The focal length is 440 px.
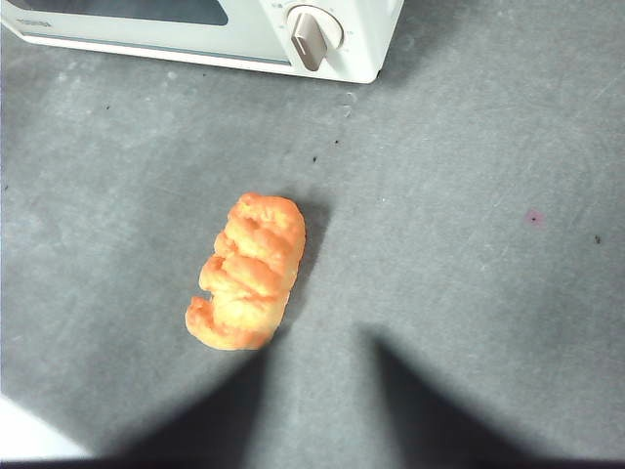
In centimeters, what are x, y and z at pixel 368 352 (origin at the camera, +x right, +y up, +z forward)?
(1.1, -2.8, 10.2)

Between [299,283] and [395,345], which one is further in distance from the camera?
[299,283]

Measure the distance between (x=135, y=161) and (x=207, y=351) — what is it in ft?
0.60

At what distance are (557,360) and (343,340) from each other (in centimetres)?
12.6

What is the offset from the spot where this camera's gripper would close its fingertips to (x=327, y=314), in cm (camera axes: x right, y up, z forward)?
(0.4, -2.5, 17.5)

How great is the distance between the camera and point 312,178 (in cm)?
33.4

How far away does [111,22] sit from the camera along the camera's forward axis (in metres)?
0.36

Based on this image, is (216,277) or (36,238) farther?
(36,238)

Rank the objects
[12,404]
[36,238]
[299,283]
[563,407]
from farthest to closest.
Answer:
[36,238] → [12,404] → [299,283] → [563,407]

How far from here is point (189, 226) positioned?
1.147 ft

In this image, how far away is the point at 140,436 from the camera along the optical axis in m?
0.31

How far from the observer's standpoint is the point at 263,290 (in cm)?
28.0

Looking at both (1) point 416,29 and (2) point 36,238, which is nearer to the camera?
(1) point 416,29

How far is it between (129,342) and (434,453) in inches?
12.30

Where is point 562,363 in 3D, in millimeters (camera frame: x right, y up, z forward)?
(138, -75, 253)

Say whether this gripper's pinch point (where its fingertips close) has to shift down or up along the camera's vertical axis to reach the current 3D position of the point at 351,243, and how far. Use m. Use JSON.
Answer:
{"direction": "up", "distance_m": 0.022}

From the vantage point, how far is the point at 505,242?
28.2cm

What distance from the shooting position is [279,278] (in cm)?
28.6

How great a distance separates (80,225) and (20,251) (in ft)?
0.21

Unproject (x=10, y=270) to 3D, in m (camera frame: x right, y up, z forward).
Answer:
(-0.269, -0.032, 0.383)

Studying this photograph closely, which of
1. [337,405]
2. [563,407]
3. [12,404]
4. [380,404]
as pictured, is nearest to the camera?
[380,404]

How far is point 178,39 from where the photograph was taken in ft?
1.14

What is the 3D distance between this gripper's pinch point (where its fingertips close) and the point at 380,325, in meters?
0.17

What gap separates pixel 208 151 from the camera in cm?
36.8

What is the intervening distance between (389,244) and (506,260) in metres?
0.07

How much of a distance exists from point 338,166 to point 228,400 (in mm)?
264

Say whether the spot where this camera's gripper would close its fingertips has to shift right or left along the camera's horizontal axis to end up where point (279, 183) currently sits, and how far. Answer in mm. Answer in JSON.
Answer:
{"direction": "left", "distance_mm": 32}
